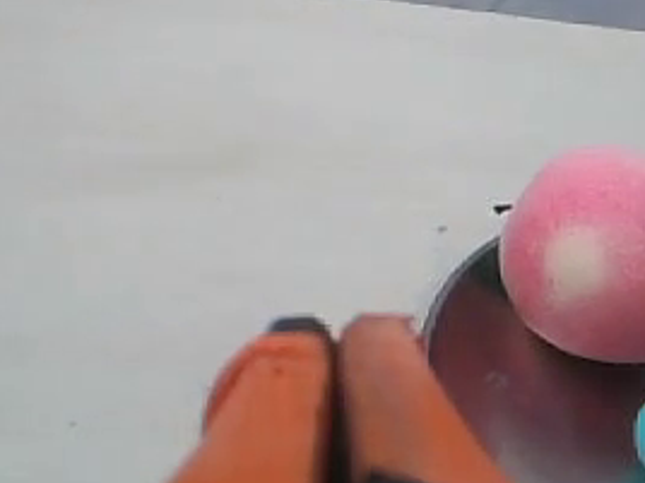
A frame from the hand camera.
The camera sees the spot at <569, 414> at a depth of 41.1 cm.
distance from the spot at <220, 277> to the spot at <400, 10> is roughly 28.3 cm
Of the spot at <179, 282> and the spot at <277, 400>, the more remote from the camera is the spot at <179, 282>.
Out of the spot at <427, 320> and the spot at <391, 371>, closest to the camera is the spot at <391, 371>.
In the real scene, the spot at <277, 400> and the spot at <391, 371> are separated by 1.1 cm, point to point.
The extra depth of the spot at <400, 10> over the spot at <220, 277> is 22.7 cm.
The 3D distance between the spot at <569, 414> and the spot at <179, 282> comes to 14.7 cm.
